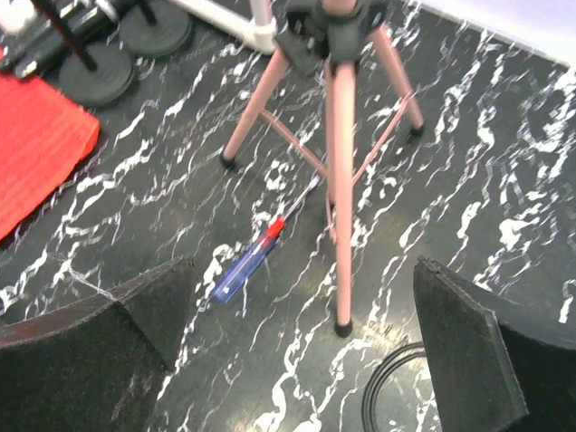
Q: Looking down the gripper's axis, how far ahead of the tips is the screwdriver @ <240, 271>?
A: about 0.167 m
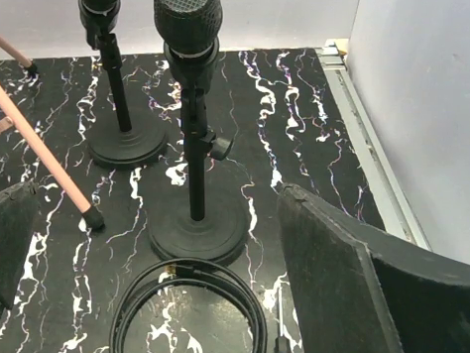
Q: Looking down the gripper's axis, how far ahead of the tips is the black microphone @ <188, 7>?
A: about 0.137 m
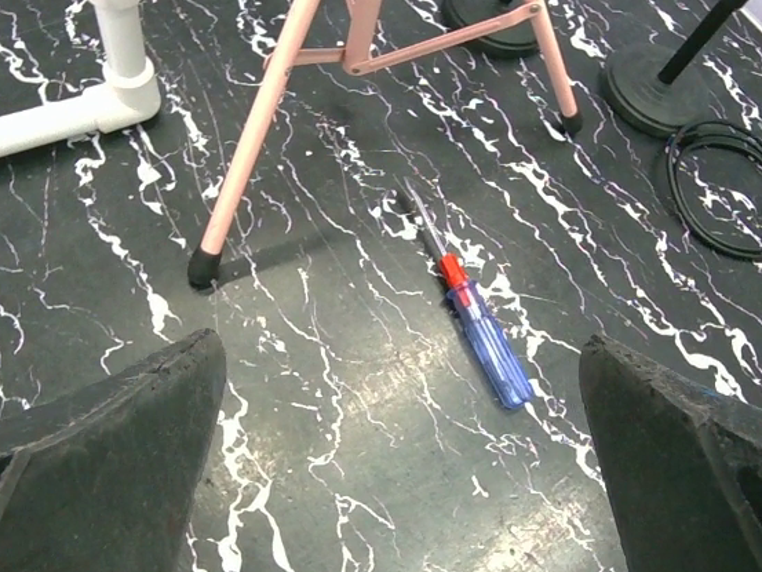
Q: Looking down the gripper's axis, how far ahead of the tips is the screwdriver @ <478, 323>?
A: about 0.163 m
